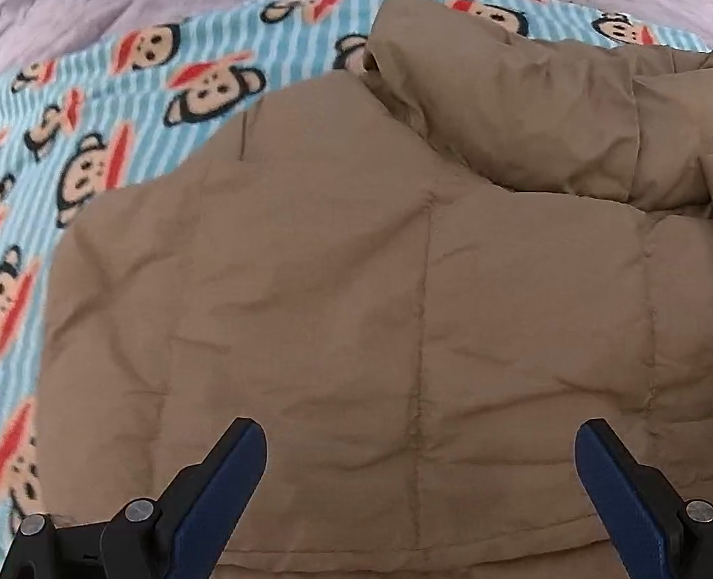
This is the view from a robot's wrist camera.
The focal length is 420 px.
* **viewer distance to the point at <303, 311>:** 0.16 metres
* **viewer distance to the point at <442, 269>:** 0.16 metres
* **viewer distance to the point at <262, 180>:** 0.18 metres
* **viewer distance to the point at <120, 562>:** 0.05 metres
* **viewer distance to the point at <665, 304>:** 0.15 metres
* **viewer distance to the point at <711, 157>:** 0.16 metres
